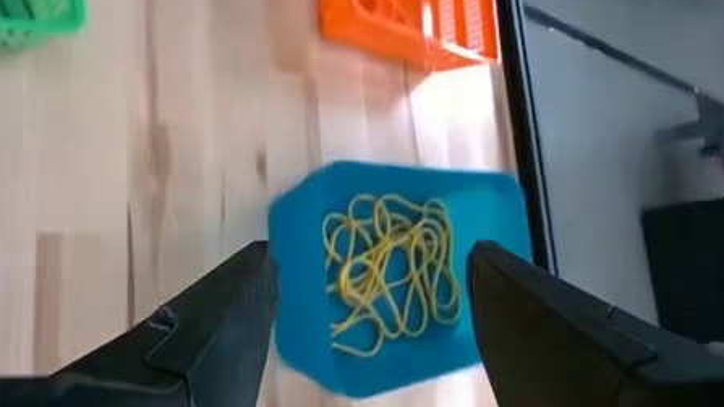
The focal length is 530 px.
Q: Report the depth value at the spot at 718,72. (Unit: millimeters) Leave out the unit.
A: 3660
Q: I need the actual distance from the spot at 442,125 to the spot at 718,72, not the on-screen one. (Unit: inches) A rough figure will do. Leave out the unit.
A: 160
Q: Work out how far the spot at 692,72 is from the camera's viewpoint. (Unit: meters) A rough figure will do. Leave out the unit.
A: 3.35
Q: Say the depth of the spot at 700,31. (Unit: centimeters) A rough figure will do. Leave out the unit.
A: 359
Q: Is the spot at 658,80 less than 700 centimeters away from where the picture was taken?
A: Yes.
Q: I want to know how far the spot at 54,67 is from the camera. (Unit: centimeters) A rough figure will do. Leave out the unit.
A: 27
